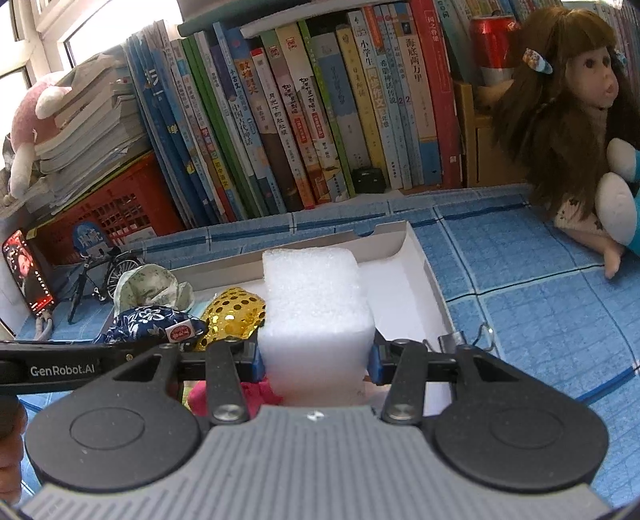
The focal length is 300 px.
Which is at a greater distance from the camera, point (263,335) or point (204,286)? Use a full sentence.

Checking point (263,335) against point (204,286), the farther from the camera turns out to be point (204,286).

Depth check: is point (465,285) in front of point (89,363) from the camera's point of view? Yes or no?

no

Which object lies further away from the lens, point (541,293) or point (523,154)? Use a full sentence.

Seen from the camera, of point (541,293) and point (523,154) the further one is point (523,154).

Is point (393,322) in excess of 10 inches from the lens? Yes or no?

no

